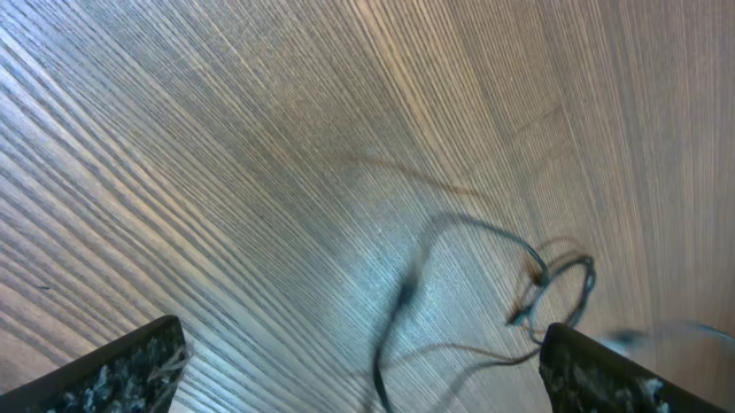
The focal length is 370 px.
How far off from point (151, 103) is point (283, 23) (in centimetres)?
7.0

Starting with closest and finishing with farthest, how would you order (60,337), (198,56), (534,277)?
(198,56) → (60,337) → (534,277)

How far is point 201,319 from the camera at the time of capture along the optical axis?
21.5 centimetres

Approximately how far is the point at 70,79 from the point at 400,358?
26.5 cm

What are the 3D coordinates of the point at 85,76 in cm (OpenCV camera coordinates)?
(-11.7, -5.4, 15.2)

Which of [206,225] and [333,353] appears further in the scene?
[333,353]

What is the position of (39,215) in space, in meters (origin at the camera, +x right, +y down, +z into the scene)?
(-0.148, 0.003, 0.165)

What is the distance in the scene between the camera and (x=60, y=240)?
172 millimetres

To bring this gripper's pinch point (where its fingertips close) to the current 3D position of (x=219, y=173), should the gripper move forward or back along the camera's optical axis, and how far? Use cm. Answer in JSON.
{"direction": "forward", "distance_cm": 9.2}

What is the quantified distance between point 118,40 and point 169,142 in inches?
1.78

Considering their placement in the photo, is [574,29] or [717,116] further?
[717,116]

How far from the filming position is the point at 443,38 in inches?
8.01

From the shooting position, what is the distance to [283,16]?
0.171 meters

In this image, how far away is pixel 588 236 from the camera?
1.059ft

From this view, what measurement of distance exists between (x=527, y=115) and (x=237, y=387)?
0.263 m

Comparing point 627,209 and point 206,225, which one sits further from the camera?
point 627,209

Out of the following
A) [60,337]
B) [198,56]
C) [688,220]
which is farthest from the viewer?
[688,220]

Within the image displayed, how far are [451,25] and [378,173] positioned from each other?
91 mm

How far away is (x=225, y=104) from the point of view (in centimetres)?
17.6

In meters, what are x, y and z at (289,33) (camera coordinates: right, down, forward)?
(-0.037, -0.082, 0.174)

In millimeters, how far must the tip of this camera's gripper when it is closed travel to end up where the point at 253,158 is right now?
126

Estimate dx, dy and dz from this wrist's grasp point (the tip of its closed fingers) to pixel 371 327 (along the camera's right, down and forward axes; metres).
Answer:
(0.003, 0.052, 0.173)

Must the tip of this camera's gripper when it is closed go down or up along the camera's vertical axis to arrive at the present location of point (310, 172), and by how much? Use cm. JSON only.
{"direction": "up", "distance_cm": 5.3}

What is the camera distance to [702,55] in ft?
0.942

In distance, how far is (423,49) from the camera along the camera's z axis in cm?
20.2

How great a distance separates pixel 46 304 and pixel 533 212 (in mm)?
306

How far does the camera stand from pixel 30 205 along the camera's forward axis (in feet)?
0.534
